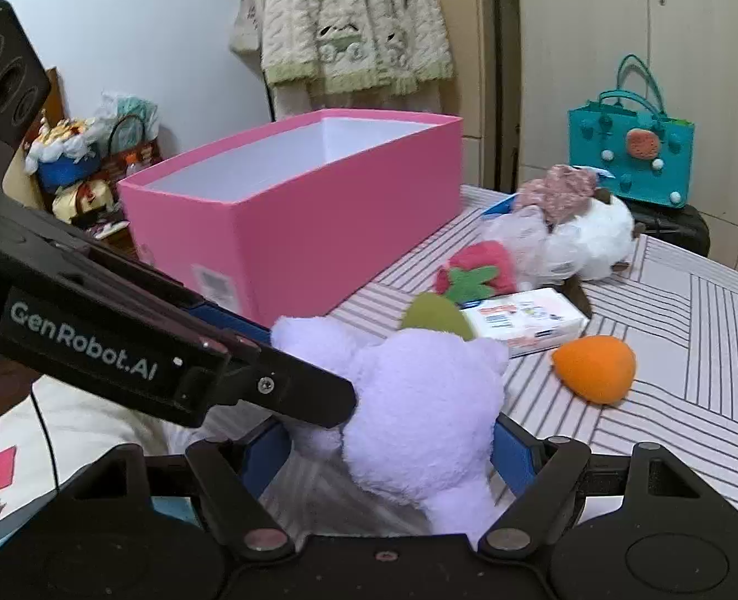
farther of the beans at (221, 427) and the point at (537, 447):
not in this picture
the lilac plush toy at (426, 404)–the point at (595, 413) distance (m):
0.14
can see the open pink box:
yes
